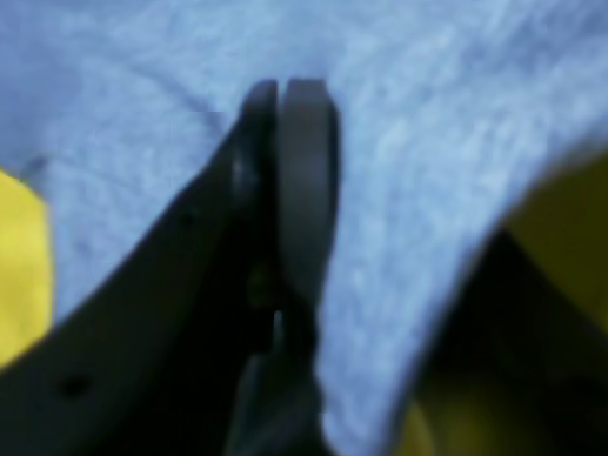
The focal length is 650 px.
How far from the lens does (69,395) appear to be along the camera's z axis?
2.40 inches

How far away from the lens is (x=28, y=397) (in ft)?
0.20

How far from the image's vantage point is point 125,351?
6.6 cm

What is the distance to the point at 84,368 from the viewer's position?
0.06 meters

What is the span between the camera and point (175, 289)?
0.245 feet
